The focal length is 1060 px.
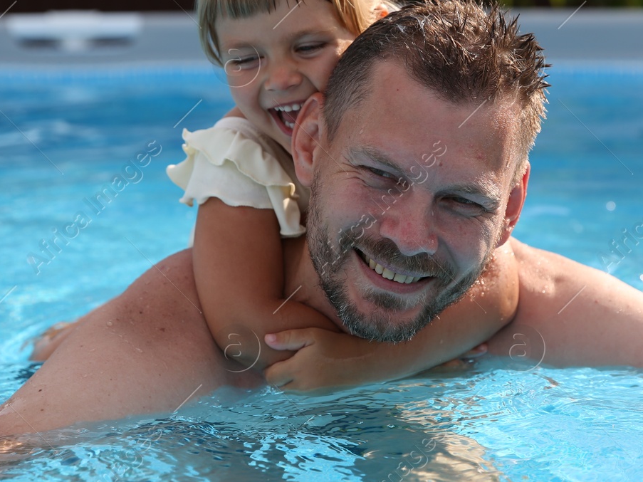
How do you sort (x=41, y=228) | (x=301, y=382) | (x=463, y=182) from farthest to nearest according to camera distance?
(x=41, y=228)
(x=301, y=382)
(x=463, y=182)

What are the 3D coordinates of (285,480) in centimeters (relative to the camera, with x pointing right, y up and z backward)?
(-7, -51, -229)

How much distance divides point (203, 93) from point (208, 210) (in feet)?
19.1

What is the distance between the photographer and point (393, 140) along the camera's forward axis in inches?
84.4

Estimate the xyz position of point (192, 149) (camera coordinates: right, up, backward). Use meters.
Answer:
(-0.33, 0.23, -2.71)

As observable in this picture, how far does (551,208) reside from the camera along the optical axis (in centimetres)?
515

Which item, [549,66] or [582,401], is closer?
[549,66]

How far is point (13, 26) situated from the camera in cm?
859

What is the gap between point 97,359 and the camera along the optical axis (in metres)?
2.42

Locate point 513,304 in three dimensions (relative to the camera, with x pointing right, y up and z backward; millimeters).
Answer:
(499, -165, -2750)

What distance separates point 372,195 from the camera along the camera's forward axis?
2.18 m

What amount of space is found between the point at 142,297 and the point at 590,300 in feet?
3.77

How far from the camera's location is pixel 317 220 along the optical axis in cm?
230

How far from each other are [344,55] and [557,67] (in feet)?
21.1

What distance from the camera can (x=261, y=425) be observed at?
2547 millimetres

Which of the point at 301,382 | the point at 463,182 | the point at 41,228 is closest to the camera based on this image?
the point at 463,182

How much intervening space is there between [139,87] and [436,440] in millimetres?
6522

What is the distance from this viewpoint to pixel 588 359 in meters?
2.78

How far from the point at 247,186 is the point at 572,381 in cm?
102

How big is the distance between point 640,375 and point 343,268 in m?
0.97

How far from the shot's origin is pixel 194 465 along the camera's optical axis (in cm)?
230

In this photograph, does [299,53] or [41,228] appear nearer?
[299,53]

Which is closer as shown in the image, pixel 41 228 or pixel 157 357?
pixel 157 357
